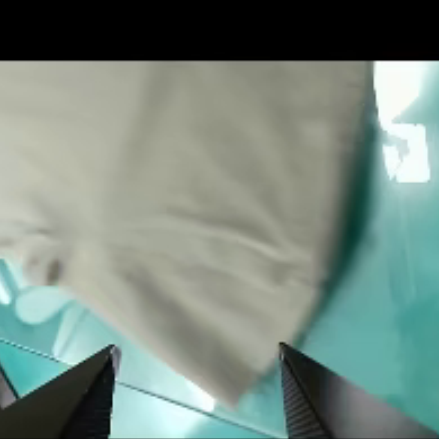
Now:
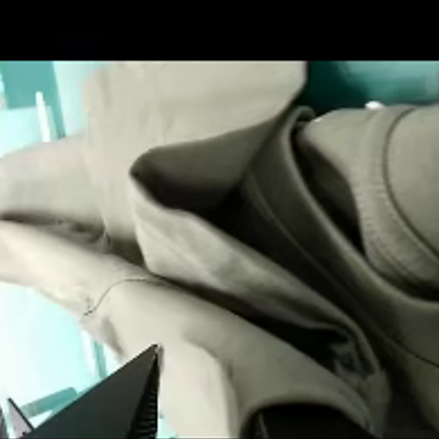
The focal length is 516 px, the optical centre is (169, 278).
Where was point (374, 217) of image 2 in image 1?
out of view
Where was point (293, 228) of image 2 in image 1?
out of view
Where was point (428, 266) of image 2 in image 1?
out of view
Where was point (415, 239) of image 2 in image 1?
out of view
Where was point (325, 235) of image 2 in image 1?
out of view
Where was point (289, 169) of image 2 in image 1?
out of view
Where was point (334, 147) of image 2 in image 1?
out of view
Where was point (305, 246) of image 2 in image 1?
out of view
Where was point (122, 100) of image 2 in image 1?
out of view
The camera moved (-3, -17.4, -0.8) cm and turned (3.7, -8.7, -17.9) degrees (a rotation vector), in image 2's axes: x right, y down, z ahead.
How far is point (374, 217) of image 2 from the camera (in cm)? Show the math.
Match in image 1: out of view, so can't triangulate
Estimated depth ≈ 14.0 cm
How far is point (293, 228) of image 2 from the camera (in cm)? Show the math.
Match in image 1: out of view, so can't triangulate
Estimated depth ≈ 17.9 cm
